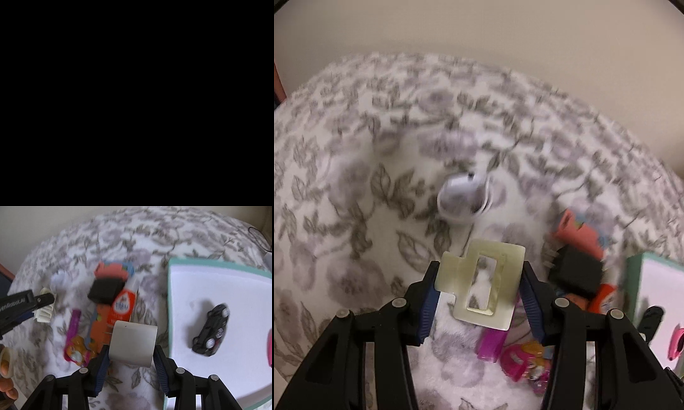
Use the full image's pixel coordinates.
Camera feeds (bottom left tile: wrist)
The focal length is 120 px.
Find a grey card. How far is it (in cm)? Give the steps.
Location: (133, 343)
Edge pixels: (111, 340), (154, 348)
Size in the image = sqrt((154 - 111)^2 + (348 - 340)^2) = 44 px
Physical size: about 4.1 cm
Depth = focal length * physical size / size in the image = 120 * 4.1 / 44 = 11.2 cm
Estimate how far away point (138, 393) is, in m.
0.144
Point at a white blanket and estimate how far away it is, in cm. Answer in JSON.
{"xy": [143, 230], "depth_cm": 23.8}
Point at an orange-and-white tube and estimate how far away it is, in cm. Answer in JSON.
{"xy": [122, 304], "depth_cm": 15.2}
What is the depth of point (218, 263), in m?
0.141
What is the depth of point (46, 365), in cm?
19.8
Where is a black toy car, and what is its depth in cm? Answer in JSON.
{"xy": [210, 330], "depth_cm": 11.7}
